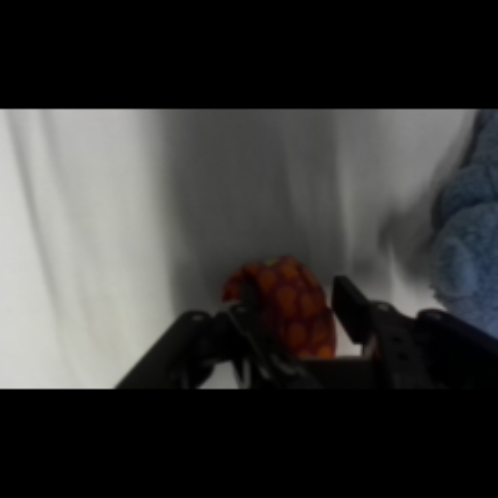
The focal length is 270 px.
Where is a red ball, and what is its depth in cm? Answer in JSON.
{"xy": [283, 301], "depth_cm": 13.2}
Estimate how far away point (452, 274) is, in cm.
12.6
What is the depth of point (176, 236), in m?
0.17
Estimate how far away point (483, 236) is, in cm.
12.7
